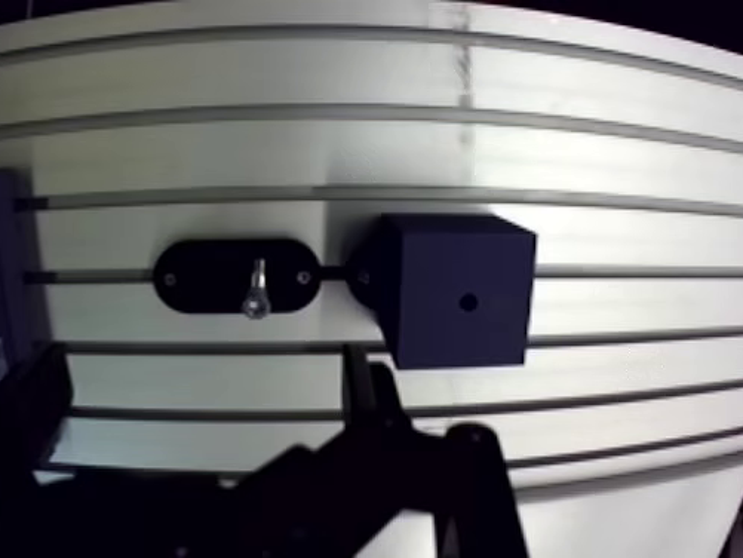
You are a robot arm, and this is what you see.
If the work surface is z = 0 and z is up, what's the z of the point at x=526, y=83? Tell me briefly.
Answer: Relative to the work surface, the height of the point at x=526, y=83 is 0.0 inches.
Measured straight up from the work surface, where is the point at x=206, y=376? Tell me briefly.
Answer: Relative to the work surface, the height of the point at x=206, y=376 is 0.0 inches.
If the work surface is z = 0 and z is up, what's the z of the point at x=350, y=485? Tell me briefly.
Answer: The point at x=350, y=485 is 10.1 inches above the work surface.
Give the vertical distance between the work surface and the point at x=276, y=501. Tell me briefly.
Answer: Relative to the work surface, the height of the point at x=276, y=501 is 10.5 inches.
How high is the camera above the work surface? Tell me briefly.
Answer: The lens's height over the work surface is 13.7 inches.
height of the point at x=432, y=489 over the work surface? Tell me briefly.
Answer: Relative to the work surface, the height of the point at x=432, y=489 is 9.7 inches.
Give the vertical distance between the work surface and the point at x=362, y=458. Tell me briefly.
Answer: Measured up from the work surface, the point at x=362, y=458 is at 9.8 inches.
